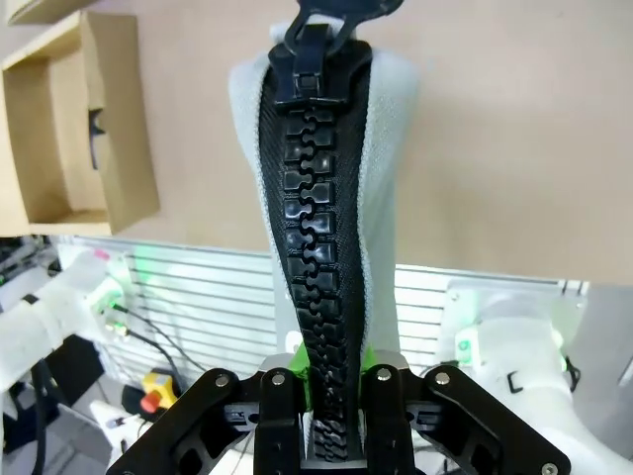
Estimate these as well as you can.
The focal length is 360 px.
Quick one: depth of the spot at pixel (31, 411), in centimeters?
Approximately 188.6 centimeters.
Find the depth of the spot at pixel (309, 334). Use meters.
I'd estimate 0.103 meters.
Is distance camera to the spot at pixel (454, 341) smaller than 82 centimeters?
Yes
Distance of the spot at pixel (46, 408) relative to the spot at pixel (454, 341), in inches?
About 116.3 inches.
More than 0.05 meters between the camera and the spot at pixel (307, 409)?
Yes
